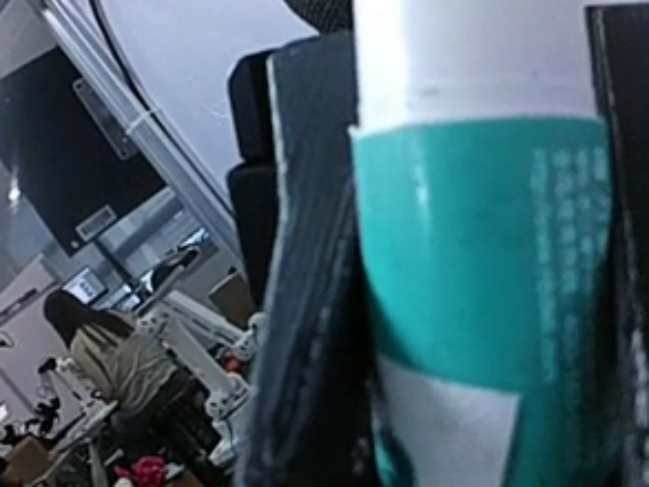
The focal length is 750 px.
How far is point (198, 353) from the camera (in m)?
1.39
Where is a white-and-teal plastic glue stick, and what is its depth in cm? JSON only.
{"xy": [481, 144], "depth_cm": 5.5}
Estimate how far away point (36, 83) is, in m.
0.80
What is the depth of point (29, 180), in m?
0.80
